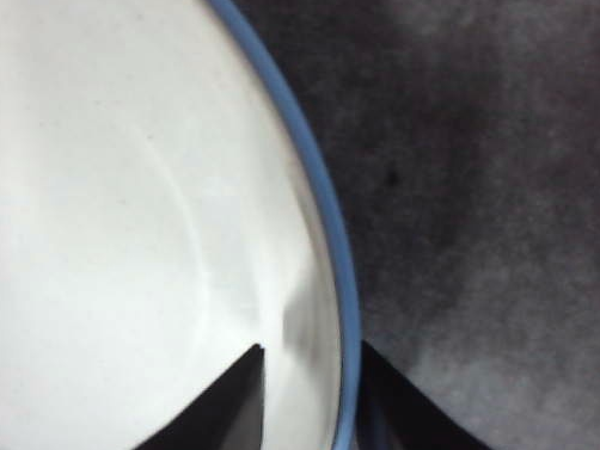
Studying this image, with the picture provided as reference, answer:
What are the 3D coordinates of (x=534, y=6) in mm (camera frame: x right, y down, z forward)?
(44, -41, 101)

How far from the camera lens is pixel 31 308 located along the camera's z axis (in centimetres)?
16.8

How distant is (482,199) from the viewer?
0.115 m

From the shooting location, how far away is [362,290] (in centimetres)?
13.2

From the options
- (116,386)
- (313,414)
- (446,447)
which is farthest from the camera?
(116,386)

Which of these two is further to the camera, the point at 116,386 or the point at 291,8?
the point at 116,386

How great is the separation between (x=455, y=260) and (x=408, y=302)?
16mm

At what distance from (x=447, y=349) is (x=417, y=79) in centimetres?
6.3

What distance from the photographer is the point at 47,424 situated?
0.592 feet

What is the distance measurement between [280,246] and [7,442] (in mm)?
132

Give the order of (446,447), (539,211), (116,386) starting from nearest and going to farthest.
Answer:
(446,447)
(539,211)
(116,386)

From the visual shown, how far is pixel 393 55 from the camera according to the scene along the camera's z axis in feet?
0.372

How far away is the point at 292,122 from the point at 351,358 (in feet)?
0.178

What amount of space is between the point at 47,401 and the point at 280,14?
14.3 centimetres

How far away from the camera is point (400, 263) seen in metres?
0.126

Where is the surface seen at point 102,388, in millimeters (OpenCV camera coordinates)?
(-61, 50, 166)

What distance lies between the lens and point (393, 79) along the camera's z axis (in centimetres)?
11.5

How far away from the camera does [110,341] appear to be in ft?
0.526

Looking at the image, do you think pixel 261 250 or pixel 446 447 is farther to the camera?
pixel 261 250

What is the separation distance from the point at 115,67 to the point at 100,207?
0.038m

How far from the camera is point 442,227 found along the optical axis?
0.120 m

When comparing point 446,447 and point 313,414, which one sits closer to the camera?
point 446,447

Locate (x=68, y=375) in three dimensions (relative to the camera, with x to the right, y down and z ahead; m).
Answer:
(-0.073, 0.047, 0.171)
